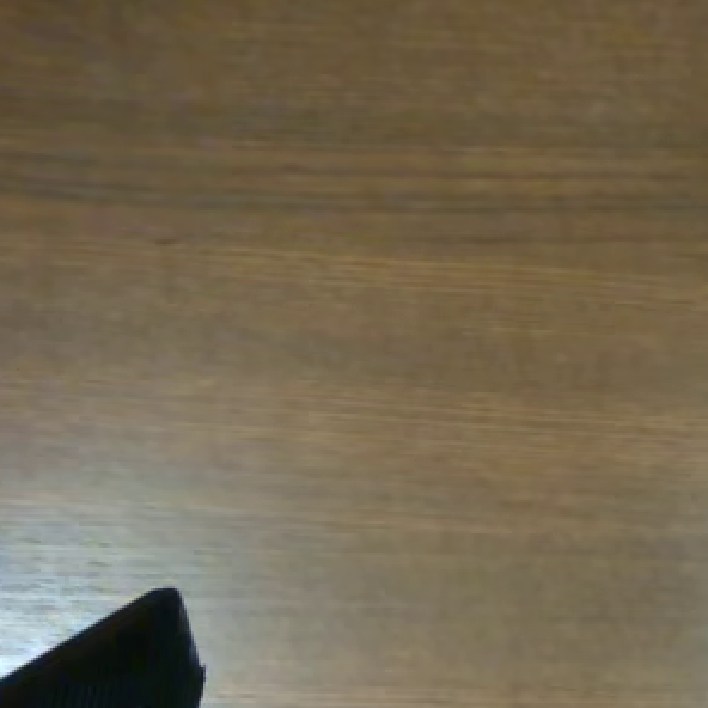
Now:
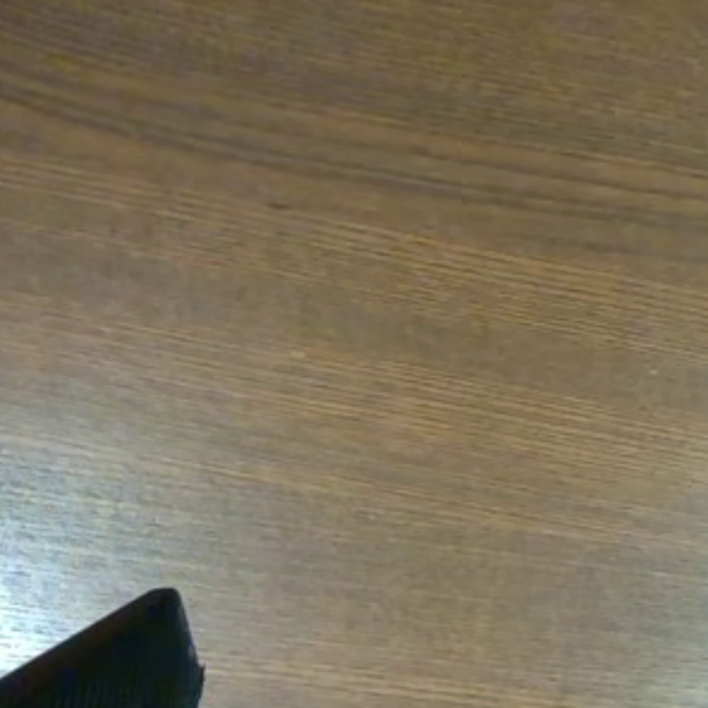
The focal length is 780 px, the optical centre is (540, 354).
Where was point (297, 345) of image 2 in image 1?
[204, 374]
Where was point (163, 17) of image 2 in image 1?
[32, 75]
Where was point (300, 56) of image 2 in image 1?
[165, 93]
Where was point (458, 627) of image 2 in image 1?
[401, 635]
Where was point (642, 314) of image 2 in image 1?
[538, 301]
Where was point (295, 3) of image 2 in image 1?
[153, 42]
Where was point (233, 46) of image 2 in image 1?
[101, 93]
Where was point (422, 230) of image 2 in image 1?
[307, 247]
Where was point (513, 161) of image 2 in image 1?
[386, 166]
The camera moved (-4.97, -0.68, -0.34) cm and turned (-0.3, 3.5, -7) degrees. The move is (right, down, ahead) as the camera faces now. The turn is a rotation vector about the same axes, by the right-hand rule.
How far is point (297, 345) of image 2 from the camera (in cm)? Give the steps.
In image 1: (204, 374)
Lens distortion: small
With the camera's turn undone = (204, 374) rotated by (0.3, -3.5, 7) degrees = (146, 325)
Shift in x = 146 - 297 = -151 px
Pixels from centre = 146 - 540 = -394 px
Depth = (focal length · move right - pixels from centre · move ahead) / shift = (780 · (-4.97) - (-394) · (-0.34)) / (-151) = (-3876.6 - 133.96) / (-151) = -4010.56 / (-151) = 26.6 cm
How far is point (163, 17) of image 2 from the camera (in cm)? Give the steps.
In image 1: (32, 75)
Lens distortion: too large to triangulate
Depth by eye ≈ 24.5 cm
